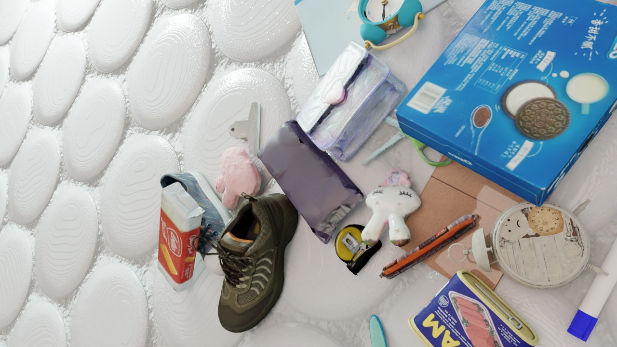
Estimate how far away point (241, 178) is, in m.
0.766
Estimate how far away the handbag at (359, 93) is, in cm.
68.4
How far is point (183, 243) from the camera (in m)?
0.740
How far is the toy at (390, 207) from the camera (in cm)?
61.2
